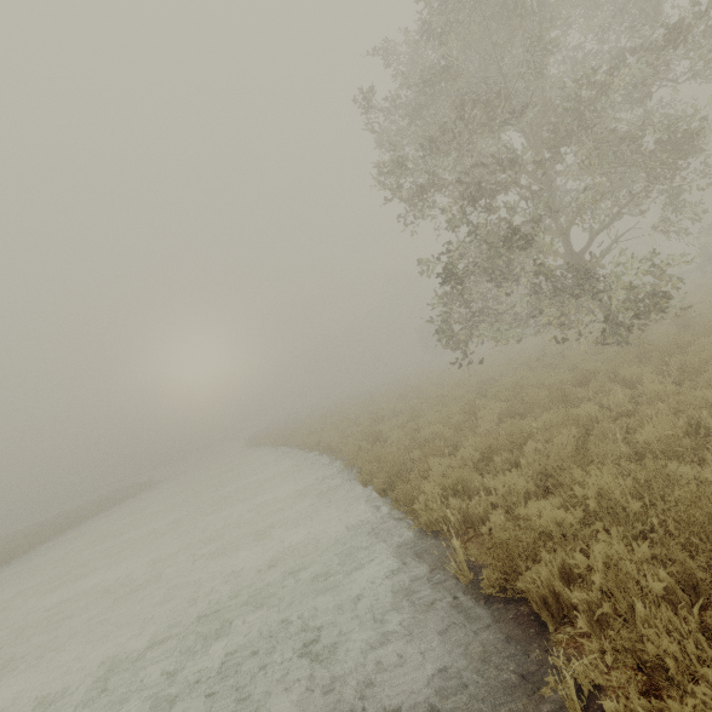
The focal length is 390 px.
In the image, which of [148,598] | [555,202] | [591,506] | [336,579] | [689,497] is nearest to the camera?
[689,497]

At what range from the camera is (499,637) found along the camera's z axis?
364 cm

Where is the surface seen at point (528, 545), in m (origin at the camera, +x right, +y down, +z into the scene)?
(1.87, 2.05, 4.27)

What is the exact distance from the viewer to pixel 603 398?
7.97 m

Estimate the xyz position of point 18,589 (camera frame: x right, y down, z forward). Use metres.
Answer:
(-12.66, 8.74, 14.72)

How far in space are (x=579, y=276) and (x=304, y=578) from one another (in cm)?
927

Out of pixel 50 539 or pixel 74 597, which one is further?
pixel 50 539

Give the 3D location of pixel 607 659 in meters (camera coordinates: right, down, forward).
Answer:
(1.83, 2.21, 2.91)

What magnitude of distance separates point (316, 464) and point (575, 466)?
11.7m

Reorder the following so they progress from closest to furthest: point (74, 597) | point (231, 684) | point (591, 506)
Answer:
1. point (591, 506)
2. point (231, 684)
3. point (74, 597)

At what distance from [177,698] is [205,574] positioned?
420 centimetres

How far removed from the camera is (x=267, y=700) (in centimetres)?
412

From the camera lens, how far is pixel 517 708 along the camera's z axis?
294cm

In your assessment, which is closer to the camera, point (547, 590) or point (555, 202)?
point (547, 590)

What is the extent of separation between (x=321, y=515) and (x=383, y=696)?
235 inches

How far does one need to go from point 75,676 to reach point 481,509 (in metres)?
7.04

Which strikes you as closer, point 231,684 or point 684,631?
point 684,631

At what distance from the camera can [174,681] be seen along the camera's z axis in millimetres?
5136

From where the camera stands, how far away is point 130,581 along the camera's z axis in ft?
34.2

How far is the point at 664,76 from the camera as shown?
935 centimetres

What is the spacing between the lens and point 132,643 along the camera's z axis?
676 centimetres

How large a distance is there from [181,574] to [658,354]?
40.6 ft
